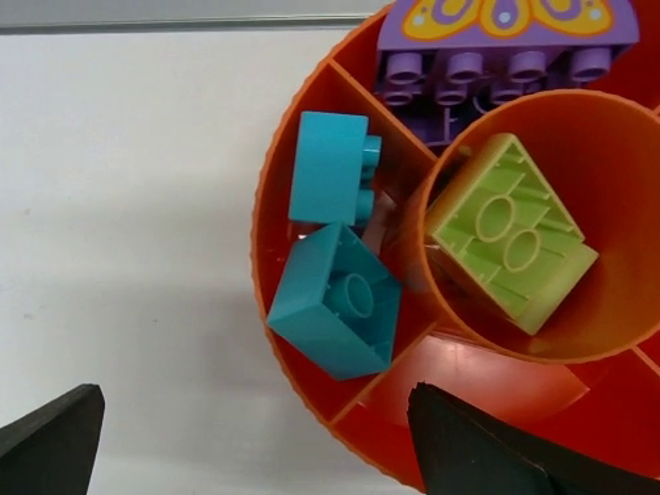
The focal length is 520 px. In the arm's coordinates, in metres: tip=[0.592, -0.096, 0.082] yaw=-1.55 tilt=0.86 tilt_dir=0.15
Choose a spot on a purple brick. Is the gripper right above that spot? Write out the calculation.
Purple brick: pixel (491, 59)
Where the gripper would land: (285, 367)
Error right in the image ~ 0.065 m
Error up in the image ~ 0.091 m
Image right, in the arm's axes = (cos(yaw), sin(yaw)) = (cos(-1.55), sin(-1.55)) = (0.021, -1.000)
Image up, in the arm's axes = (-sin(yaw), cos(yaw)) = (1.000, 0.021)
Move = error right * image right + error up * image up = 0.065 * (0.021, -1.000) + 0.091 * (1.000, 0.021) = (0.092, -0.063) m
Goal = tip + move = (0.592, -0.096) + (0.092, -0.063) = (0.684, -0.159) m
Distance to move = sqrt(0.092**2 + (-0.063)**2) = 0.112 m
Lined up (within 0.02 m)? 0.112 >= 0.02, so no
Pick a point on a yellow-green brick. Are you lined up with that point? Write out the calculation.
Yellow-green brick: pixel (511, 234)
Where the gripper would land: (285, 367)
Error right in the image ~ 0.070 m
Error up in the image ~ 0.045 m
Image right, in the arm's axes = (cos(yaw), sin(yaw)) = (cos(-1.55), sin(-1.55)) = (0.021, -1.000)
Image up, in the arm's axes = (-sin(yaw), cos(yaw)) = (1.000, 0.021)
Move = error right * image right + error up * image up = 0.070 * (0.021, -1.000) + 0.045 * (1.000, 0.021) = (0.046, -0.069) m
Goal = tip + move = (0.592, -0.096) + (0.046, -0.069) = (0.638, -0.165) m
Distance to move = sqrt(0.046**2 + (-0.069)**2) = 0.083 m
Lined up (within 0.02 m)? 0.083 >= 0.02, so no
